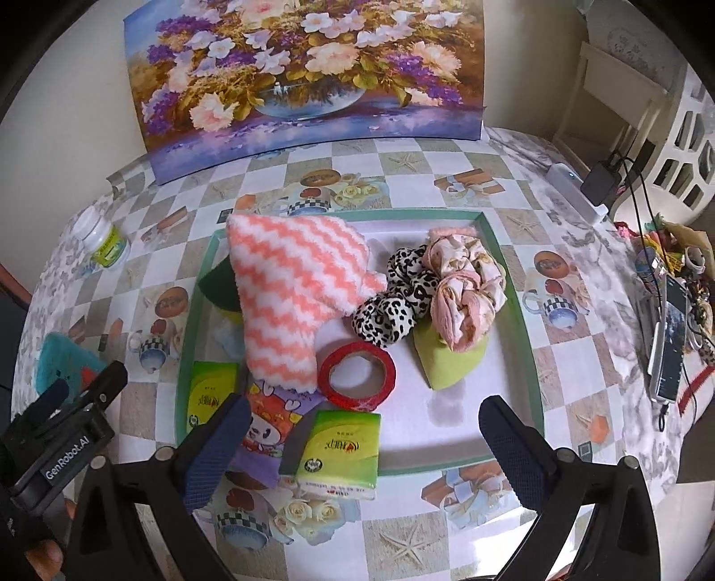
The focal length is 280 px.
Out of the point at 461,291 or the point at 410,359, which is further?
the point at 410,359

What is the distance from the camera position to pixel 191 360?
214 millimetres

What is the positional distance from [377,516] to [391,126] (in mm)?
496

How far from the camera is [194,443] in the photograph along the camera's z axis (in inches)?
2.68

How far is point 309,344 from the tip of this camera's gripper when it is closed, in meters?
0.073

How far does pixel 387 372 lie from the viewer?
20.3 cm

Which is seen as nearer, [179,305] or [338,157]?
[179,305]

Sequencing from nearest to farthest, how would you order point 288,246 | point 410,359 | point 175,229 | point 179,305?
point 288,246 → point 410,359 → point 179,305 → point 175,229

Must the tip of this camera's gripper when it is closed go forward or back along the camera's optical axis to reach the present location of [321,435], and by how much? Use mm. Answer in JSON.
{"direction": "forward", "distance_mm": 37}

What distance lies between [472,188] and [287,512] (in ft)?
1.357

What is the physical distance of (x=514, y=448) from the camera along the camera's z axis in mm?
73

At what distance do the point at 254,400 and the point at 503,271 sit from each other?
210 millimetres

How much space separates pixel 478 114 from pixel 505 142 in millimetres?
84

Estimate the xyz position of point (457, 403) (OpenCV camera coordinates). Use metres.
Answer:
(0.078, 0.072, 0.207)

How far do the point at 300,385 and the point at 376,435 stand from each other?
0.063m

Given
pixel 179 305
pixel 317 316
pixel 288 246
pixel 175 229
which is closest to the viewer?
pixel 288 246

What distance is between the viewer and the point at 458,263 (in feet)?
0.634

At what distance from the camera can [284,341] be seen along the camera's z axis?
173 millimetres

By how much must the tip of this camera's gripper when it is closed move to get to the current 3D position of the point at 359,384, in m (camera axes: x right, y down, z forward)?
(-0.003, 0.019, 0.088)

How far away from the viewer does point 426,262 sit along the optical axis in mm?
212

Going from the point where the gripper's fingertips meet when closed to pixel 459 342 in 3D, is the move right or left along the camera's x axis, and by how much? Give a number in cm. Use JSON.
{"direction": "right", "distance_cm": 6.3}

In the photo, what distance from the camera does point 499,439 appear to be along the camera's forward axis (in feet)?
0.274

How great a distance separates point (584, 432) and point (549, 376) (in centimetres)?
7.5

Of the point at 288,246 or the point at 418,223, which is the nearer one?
the point at 288,246

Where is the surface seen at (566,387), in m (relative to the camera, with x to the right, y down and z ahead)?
(0.198, 0.070, 0.206)

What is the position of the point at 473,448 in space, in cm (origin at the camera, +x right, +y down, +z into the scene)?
(9.0, 10.9, 19.0)

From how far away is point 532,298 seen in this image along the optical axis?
9.74 inches
